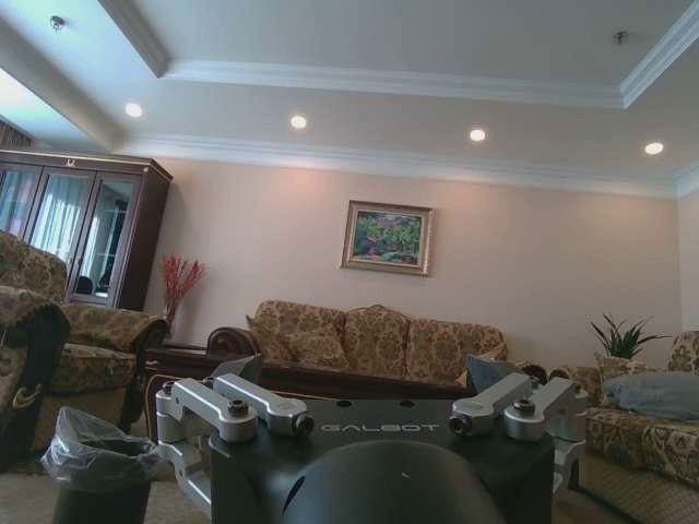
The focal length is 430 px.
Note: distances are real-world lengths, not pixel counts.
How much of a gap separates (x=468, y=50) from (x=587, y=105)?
3.236 feet

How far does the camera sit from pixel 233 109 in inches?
145.59

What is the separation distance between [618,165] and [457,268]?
5.665 feet

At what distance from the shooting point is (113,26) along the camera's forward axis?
2.821 metres

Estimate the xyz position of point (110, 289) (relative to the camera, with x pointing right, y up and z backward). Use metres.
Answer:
(-1.975, -0.208, -3.609)

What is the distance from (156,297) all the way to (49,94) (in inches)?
75.11

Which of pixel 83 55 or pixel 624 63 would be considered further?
pixel 83 55

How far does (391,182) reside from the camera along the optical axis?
4.073 meters

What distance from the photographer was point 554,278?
3.760 m

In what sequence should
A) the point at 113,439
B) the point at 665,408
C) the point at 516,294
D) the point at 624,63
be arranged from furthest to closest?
the point at 516,294 > the point at 624,63 > the point at 665,408 > the point at 113,439

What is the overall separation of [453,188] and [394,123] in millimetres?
871

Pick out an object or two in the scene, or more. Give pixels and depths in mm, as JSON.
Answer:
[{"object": "trash bin", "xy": [102, 467], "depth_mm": 1030}]

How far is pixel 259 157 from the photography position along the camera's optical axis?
166.24 inches

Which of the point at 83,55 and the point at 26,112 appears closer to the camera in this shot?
the point at 83,55

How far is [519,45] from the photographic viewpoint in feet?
8.910

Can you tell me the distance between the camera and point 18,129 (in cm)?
415.2

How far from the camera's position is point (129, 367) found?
2.200m

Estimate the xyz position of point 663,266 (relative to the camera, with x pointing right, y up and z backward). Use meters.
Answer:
(2.815, -0.013, -3.712)
